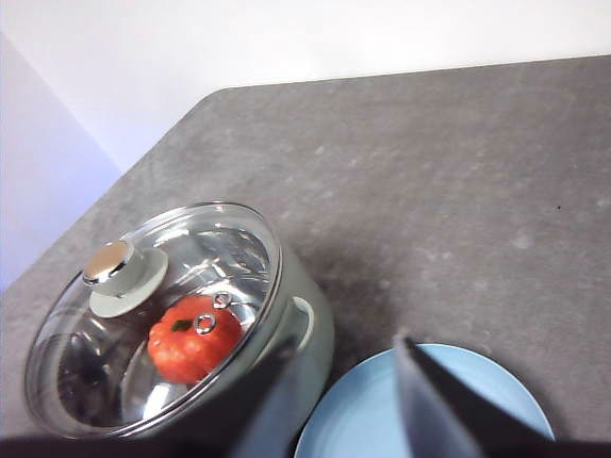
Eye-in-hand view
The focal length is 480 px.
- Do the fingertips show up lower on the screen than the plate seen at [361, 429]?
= no
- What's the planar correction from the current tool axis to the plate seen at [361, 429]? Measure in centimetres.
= right: 1.2 / down: 21.7
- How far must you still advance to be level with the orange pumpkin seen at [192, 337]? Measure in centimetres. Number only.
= 24.3
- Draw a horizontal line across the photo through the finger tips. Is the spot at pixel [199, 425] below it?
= yes
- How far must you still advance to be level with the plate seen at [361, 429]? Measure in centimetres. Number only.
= 21.4
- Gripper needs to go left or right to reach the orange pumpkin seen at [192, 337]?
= left
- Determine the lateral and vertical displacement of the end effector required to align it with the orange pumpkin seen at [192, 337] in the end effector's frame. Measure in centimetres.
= left: 13.3 / down: 14.3
